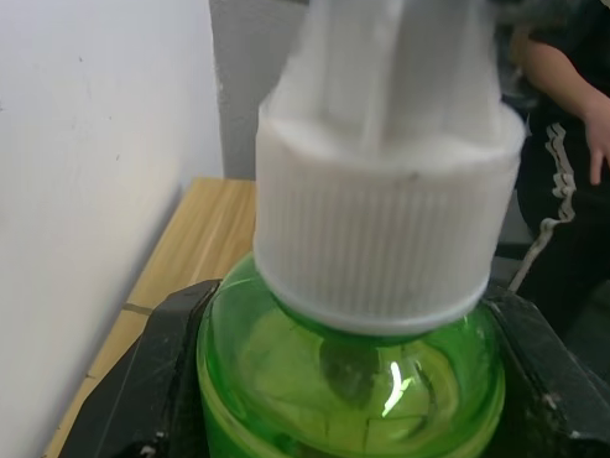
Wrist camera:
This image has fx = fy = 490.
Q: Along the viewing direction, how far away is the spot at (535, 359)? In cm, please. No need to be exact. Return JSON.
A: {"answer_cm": 6}
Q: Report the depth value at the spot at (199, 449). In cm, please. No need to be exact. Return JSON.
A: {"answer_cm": 7}
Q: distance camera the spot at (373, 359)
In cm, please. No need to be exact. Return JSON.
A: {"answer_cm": 6}
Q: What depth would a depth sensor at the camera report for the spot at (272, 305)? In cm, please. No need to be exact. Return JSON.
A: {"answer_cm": 6}
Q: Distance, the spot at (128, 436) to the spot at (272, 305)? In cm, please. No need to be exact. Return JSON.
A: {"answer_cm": 2}
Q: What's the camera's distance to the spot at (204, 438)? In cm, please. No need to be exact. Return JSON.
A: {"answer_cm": 7}
